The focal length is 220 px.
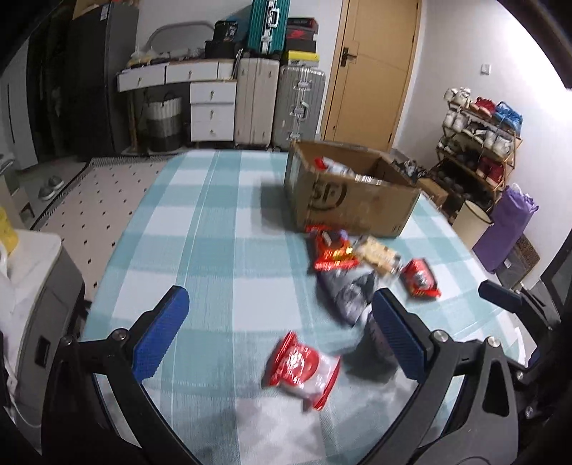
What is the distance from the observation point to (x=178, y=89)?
156.6cm

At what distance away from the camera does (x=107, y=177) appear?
4.045 ft

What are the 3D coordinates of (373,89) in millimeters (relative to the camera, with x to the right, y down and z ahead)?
(996, -1437, 1882)

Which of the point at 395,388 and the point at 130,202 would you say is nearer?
the point at 395,388

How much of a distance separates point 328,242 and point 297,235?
0.062m

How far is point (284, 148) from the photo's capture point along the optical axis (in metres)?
1.722

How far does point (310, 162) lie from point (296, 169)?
0.101 m

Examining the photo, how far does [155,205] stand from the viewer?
362mm

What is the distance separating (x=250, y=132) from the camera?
162.0 centimetres

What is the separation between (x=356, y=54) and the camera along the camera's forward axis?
161.8 centimetres

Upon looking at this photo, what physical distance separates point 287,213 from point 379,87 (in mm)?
2326

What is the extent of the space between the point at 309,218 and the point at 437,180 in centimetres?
169.0

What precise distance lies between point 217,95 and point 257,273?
5.117 ft

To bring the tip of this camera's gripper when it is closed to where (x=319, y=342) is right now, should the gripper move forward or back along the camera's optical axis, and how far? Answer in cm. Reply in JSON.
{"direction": "forward", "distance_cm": 8.5}

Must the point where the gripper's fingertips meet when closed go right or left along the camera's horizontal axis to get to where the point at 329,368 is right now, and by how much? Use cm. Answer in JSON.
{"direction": "right", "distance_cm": 4.7}

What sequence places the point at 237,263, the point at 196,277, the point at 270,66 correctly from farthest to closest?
the point at 270,66
the point at 237,263
the point at 196,277

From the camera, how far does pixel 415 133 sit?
1969 millimetres

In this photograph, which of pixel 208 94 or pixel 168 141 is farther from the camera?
pixel 168 141

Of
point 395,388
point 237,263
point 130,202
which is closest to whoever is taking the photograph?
point 395,388

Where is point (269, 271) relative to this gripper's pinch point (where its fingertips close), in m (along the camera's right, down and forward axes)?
(-0.014, 0.028, 0.156)

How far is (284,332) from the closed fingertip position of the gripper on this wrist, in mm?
125

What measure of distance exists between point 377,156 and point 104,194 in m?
1.501

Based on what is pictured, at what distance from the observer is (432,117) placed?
1.656 meters

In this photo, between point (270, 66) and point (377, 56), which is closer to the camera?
point (270, 66)

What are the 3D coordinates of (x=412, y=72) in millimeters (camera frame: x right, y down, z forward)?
(1503, -1728, 1703)

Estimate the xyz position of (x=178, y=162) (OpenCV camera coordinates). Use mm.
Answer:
(-258, -158, 502)

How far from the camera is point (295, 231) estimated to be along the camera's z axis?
0.354 meters
